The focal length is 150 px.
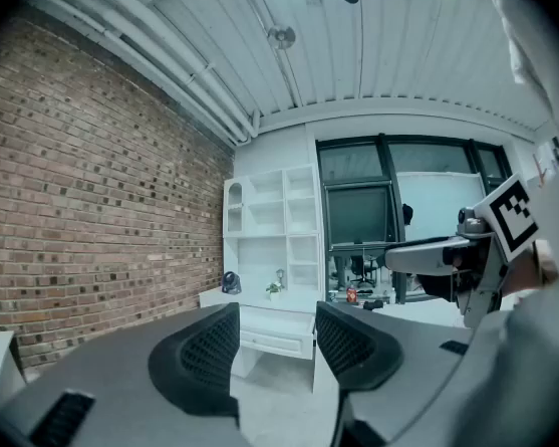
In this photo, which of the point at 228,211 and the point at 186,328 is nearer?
the point at 186,328

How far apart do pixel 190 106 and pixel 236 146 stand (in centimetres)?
91.2

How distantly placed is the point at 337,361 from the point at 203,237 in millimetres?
1583

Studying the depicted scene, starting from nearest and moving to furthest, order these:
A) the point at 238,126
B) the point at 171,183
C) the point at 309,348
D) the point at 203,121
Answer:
the point at 309,348
the point at 171,183
the point at 203,121
the point at 238,126

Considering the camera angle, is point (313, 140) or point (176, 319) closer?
point (176, 319)

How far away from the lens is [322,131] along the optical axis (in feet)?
5.84

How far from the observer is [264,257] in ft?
5.58

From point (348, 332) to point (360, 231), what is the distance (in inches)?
78.86

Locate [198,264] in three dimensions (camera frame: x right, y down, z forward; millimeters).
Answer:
(-782, 395, 1331)

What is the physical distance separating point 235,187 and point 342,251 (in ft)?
4.72

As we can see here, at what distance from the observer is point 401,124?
148.6 centimetres

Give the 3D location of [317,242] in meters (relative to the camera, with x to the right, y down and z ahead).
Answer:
(0.318, 0.159, 1.241)

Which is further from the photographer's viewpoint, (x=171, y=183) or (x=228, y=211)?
(x=228, y=211)

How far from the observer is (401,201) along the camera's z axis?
158.8 centimetres

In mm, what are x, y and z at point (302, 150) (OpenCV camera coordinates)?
(284, -899, 1757)

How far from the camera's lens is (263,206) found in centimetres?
156.0

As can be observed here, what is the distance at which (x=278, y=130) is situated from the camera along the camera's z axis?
1.91 meters

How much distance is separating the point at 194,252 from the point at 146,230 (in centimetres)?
50.4

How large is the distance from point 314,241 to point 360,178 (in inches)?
39.60

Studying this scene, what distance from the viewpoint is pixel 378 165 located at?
5.863 ft

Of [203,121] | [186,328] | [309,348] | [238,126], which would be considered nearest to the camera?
[186,328]

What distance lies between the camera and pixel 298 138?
70.79 inches

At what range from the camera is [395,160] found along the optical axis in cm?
167.4
